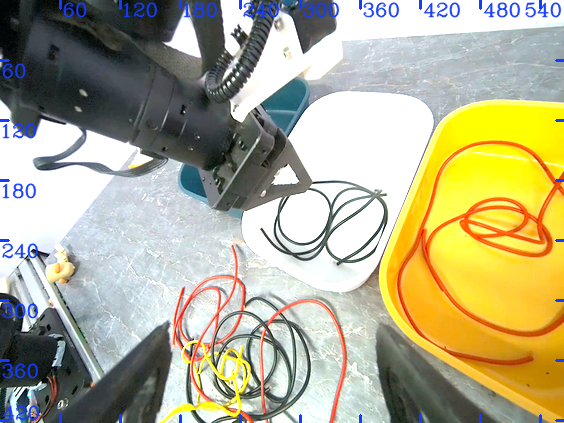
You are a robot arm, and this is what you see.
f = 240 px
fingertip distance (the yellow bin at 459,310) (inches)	9
